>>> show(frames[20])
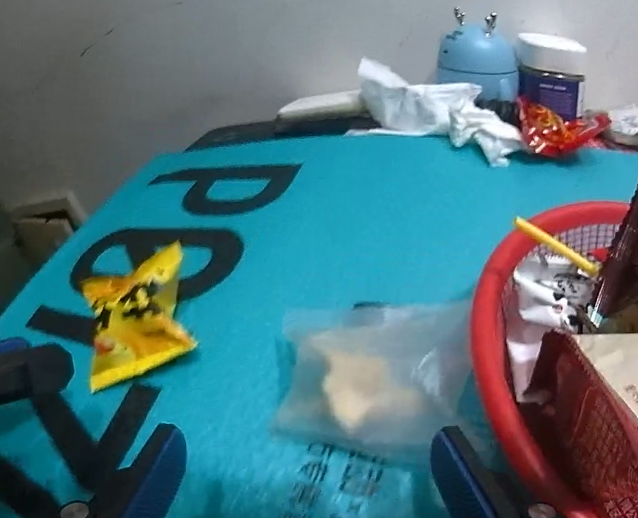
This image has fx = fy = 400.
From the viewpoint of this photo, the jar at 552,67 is 30.6 cm away.
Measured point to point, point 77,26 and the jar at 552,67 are 65.5 cm apart.
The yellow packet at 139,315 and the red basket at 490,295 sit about 17.1 cm from each other.
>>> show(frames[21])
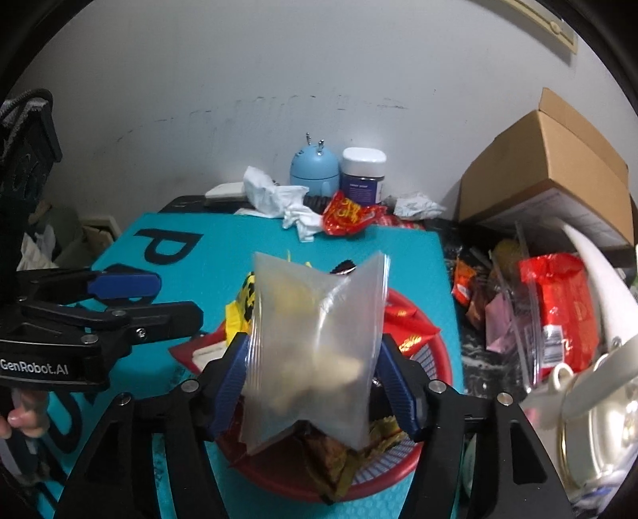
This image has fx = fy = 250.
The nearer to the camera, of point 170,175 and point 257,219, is point 257,219.
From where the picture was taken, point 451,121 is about 29.2 cm away.
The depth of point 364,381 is 9.9 cm.
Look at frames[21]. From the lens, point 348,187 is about 36.5 cm away.
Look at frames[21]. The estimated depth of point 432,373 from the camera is 15.1 cm.
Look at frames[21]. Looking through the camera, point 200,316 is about 11.8 cm away.
